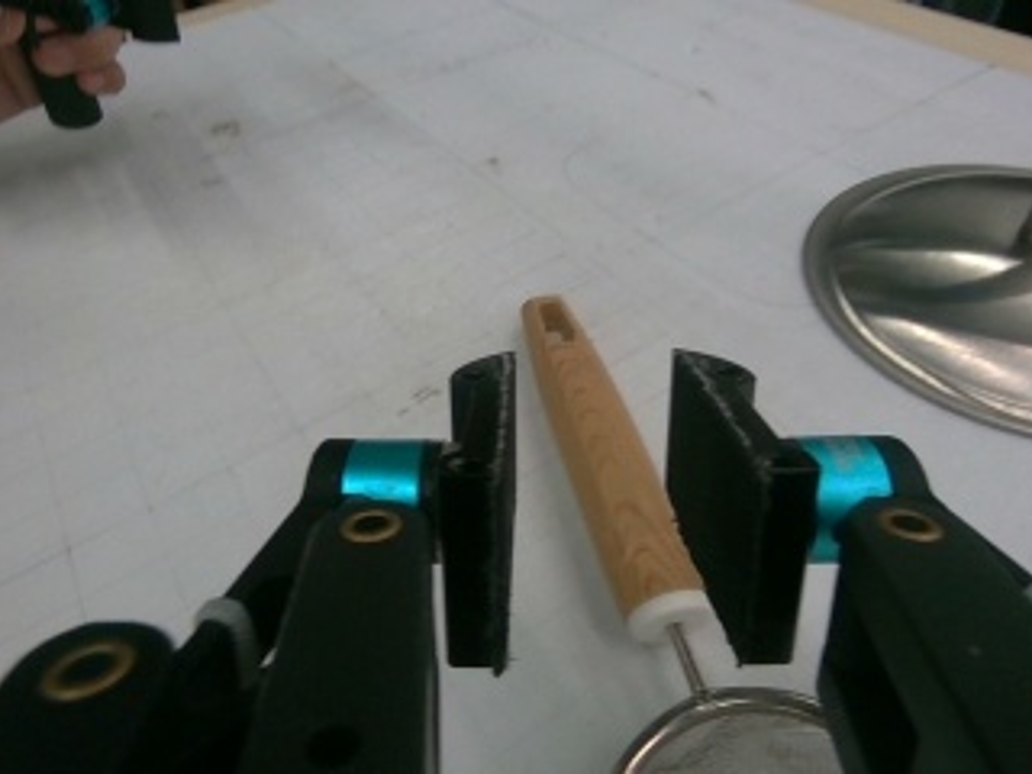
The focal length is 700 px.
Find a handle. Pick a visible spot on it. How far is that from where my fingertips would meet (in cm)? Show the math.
Where the fingertips would meet: pixel (577, 427), depth ~ 11.2 cm
Handle: pixel (624, 501), depth ~ 17.1 cm
Forward = object depth - fingertip depth = 17.1 - 11.2 = 5.9 cm
Right of the fingertips ~ 1.6 cm
Down from the fingertips ~ 2.2 cm
Distance = sqrt(forward**2 + right**2 + down**2) = sqrt(5.9**2 + 1.6**2 + 2.2**2) = 6.5 cm
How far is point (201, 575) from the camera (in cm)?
19.2
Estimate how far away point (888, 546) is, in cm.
6.3
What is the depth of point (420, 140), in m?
0.351
